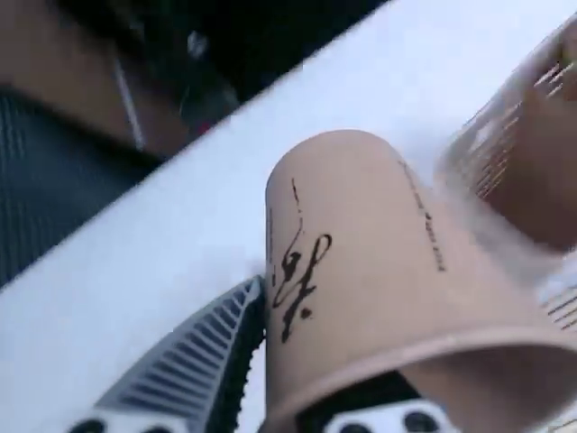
The straight-line distance between the surface at column 258, row 253 and the surface at column 169, row 123 is 40.1 inches.
The distance from the camera to the surface at column 134, row 155 is 43.3 inches.
The camera sees the surface at column 110, row 275 at a depth of 18.1 inches.
Measured from the camera, the surface at column 169, row 123 is 50.9 inches away.
From where the picture was taken, the surface at column 183, row 118 is about 55.0 inches away.
The z-distance from the camera to the surface at column 163, row 234 is 17.6 inches.
